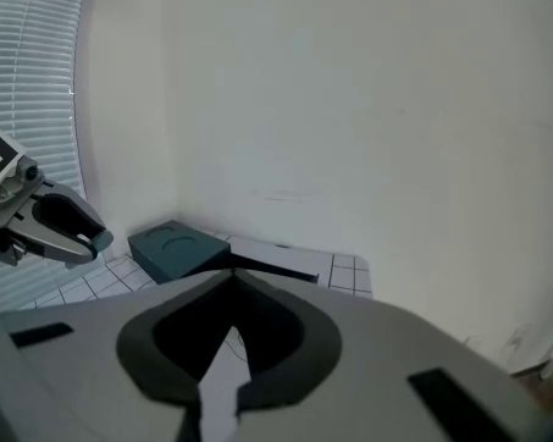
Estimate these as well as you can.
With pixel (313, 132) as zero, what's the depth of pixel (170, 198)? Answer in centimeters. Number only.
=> 17.9
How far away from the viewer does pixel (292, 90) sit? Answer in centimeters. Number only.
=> 35.6
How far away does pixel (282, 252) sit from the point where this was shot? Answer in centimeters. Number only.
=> 49.3
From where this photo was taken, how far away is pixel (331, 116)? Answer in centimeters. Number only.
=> 35.9
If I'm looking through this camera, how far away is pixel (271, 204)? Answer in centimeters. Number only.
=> 48.4
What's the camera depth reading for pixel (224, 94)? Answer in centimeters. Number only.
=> 39.9
